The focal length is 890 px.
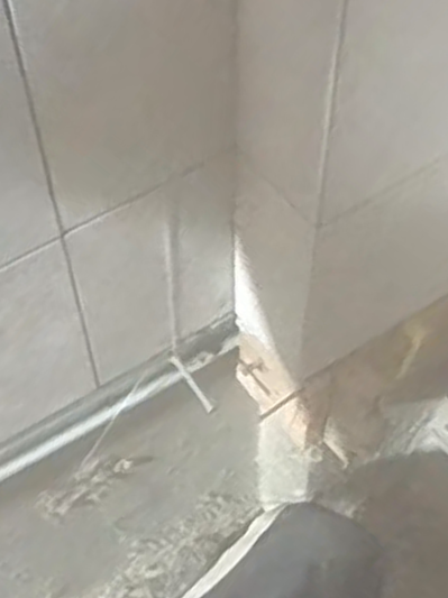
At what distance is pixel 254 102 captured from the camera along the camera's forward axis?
47.8 centimetres

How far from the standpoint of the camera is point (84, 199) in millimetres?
468

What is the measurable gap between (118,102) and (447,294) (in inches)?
11.29

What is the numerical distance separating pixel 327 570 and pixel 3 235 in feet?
1.119

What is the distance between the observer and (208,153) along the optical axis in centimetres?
50.0

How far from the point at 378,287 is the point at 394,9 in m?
0.208

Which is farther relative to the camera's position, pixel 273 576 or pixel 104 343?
pixel 273 576

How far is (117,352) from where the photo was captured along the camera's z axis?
572 millimetres

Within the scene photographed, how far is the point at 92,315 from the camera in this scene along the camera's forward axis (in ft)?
1.733

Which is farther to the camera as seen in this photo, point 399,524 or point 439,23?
point 399,524

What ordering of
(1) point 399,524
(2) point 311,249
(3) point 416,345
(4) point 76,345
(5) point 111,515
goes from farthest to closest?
(1) point 399,524, (5) point 111,515, (3) point 416,345, (4) point 76,345, (2) point 311,249

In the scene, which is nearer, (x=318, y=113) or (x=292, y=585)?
(x=318, y=113)

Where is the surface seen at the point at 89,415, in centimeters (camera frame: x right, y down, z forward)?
(-9.6, 8.3, 62.1)

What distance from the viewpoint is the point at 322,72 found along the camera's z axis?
0.402 m

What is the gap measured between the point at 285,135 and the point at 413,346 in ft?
0.678

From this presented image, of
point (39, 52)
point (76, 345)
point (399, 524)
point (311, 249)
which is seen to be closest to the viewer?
point (39, 52)

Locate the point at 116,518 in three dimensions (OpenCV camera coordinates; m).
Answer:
(-0.096, 0.196, 0.771)

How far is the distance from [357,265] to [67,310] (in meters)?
0.172

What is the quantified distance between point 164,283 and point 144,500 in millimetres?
303

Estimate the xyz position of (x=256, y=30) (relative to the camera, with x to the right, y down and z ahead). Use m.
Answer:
(0.015, -0.125, 0.443)

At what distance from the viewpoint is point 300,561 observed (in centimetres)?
62.7

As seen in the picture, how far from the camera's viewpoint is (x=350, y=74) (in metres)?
0.408

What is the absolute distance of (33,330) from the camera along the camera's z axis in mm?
506
